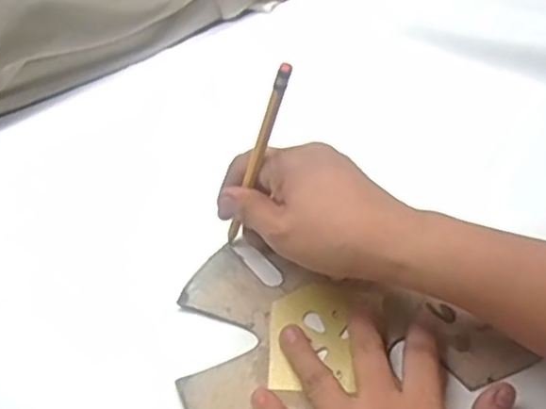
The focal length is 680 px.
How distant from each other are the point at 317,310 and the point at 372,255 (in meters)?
0.081

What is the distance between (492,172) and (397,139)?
8.6 centimetres

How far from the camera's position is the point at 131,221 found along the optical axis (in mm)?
527

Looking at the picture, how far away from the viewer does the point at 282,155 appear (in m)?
0.394

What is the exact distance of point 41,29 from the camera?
1.774 ft

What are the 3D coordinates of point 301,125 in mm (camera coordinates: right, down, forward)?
(25, -69, 597)

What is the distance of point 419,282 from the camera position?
36.1 cm

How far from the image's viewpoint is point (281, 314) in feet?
1.417

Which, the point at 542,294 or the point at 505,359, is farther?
the point at 505,359

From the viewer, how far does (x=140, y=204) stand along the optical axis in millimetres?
534

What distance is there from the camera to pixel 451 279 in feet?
1.165

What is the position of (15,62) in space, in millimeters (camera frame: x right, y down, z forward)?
(-206, -114, 544)

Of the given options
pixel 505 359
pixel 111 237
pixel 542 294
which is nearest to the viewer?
pixel 542 294

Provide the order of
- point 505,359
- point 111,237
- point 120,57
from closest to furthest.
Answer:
point 505,359 → point 111,237 → point 120,57

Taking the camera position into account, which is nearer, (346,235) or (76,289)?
(346,235)

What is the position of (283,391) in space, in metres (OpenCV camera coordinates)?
(0.006, 0.111, 0.402)

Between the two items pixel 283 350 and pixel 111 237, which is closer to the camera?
pixel 283 350

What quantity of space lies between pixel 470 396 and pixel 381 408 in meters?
0.067

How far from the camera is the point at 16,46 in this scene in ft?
1.767

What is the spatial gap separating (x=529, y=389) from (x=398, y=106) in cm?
28.2

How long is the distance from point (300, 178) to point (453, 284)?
0.101 meters

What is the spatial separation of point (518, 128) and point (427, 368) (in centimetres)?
26.8

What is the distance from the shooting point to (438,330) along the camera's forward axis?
1.369 ft
